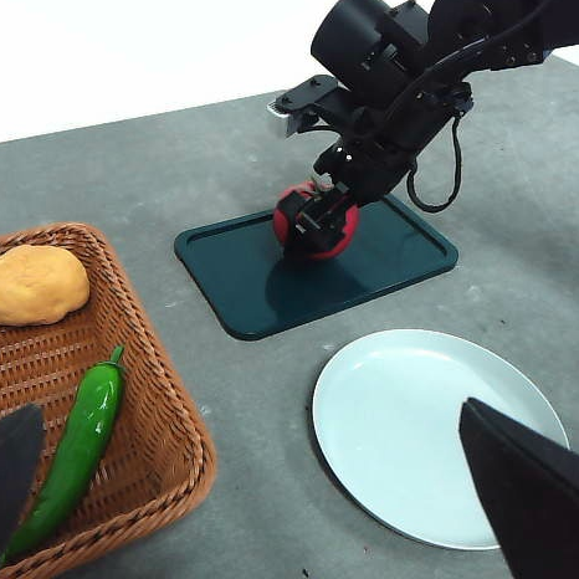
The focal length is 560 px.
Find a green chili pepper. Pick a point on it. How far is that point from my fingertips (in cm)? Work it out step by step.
Where the fingertips would meet: pixel (258, 417), depth ≈ 12.3 cm
Green chili pepper: pixel (85, 436), depth ≈ 37.2 cm
Forward = object depth − fingertip depth = 37.2 − 12.3 = 24.9 cm
Right of the fingertips ≈ -11.2 cm
Down from the fingertips ≈ 7.3 cm
Total distance = √(forward² + right² + down²) = √(24.9² + (-11.2)² + 7.3²) = 28.3 cm
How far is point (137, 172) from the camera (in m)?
0.691
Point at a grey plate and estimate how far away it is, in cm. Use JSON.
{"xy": [419, 431], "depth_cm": 43.1}
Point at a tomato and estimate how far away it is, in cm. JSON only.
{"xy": [349, 225], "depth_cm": 54.2}
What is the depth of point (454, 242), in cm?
61.5
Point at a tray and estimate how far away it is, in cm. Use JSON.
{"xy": [270, 287], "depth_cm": 54.0}
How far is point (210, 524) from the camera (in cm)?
37.4
